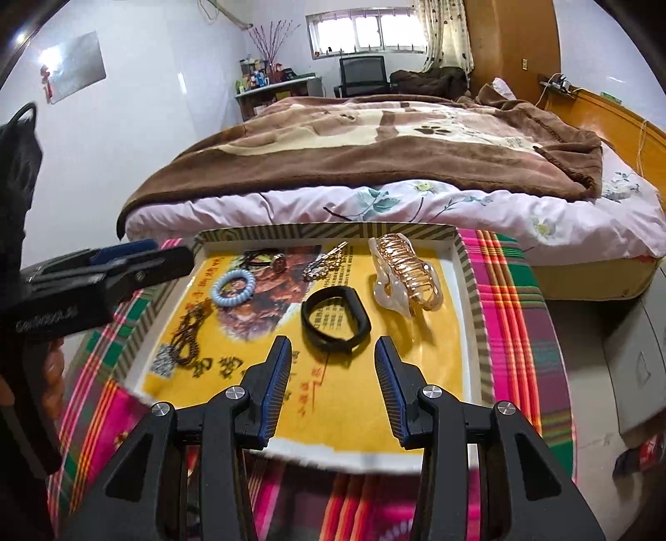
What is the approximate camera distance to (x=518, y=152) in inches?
24.13

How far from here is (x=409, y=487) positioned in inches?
4.88

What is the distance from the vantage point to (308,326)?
208 millimetres

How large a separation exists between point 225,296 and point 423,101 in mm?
1730

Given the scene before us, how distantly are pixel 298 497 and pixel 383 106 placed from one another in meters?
1.585

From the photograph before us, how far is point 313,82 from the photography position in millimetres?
1857

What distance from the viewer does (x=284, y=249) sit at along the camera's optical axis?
309 mm

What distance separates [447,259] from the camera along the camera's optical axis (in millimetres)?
260

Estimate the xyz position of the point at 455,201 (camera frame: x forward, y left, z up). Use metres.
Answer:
(0.425, -0.233, 0.147)

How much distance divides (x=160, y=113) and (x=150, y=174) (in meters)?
0.442

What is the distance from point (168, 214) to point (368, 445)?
670 millimetres

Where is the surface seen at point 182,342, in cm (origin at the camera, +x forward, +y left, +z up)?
(23.1, 15.5, -6.6)

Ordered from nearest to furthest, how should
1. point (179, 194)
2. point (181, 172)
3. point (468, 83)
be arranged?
point (179, 194), point (181, 172), point (468, 83)

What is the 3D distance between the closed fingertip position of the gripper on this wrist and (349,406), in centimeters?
7.3

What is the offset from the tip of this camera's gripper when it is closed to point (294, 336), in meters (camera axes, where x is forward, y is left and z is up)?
(0.092, 0.033, -0.014)

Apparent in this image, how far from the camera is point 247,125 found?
33.92 inches

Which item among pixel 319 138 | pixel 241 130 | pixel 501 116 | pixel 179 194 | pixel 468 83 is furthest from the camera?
pixel 468 83

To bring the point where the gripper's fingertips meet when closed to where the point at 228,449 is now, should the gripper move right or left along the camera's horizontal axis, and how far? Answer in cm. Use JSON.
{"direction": "left", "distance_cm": 2.8}

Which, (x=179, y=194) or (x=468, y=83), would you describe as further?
(x=468, y=83)

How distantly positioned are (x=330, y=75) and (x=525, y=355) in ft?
8.939

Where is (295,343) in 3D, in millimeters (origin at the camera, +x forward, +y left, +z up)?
(216, 31, -55)

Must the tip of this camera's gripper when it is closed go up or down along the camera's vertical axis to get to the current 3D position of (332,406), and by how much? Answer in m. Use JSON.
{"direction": "down", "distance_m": 0.058}

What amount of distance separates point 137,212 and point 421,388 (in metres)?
0.810

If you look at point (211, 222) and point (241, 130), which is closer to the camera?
point (211, 222)

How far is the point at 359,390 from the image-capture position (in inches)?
7.11

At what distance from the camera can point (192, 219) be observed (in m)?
0.549

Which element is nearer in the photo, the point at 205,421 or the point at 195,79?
the point at 205,421
